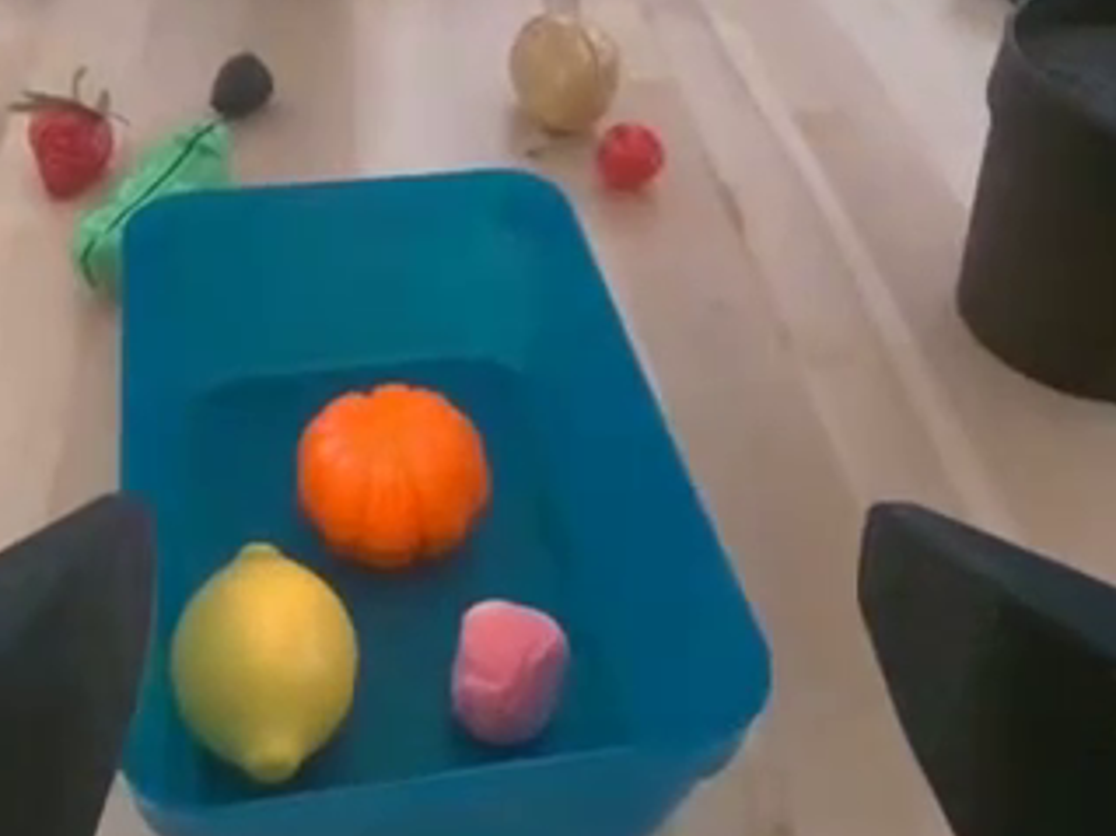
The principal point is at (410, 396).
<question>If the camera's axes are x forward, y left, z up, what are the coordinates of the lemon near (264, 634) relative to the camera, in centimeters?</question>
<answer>(25.3, 3.1, -5.4)</answer>
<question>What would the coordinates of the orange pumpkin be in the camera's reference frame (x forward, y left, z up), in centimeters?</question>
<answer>(30.2, 0.3, -1.4)</answer>
